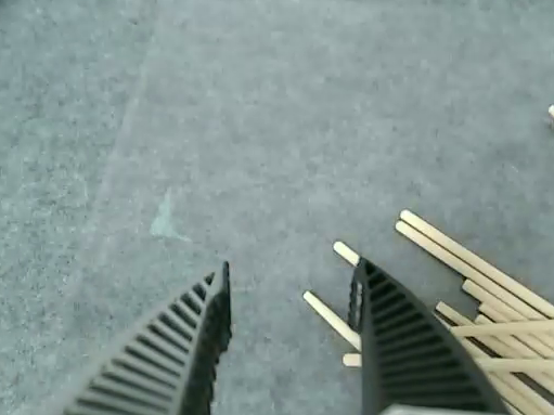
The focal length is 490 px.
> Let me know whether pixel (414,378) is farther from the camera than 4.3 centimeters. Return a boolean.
True
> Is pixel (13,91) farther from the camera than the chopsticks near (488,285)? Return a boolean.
True
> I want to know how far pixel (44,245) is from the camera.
Roughly 27.7 centimeters from the viewpoint.
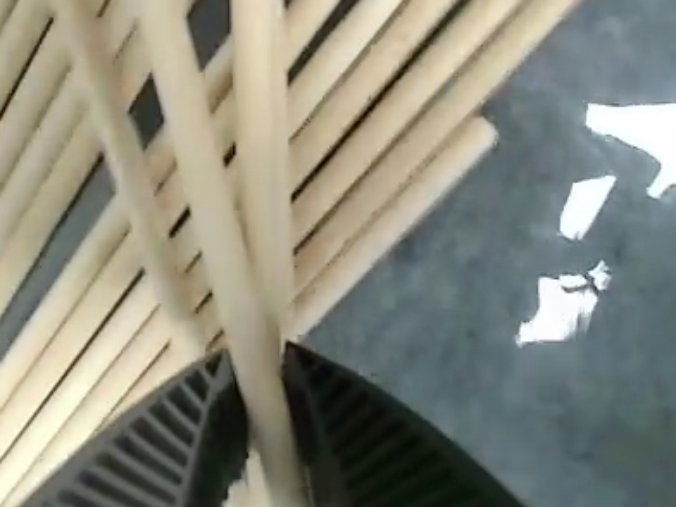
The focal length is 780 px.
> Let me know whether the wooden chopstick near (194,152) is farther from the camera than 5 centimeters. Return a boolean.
True
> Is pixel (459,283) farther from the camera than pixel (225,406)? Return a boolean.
True
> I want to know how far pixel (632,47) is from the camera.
Roughly 12.7 centimeters from the viewpoint.
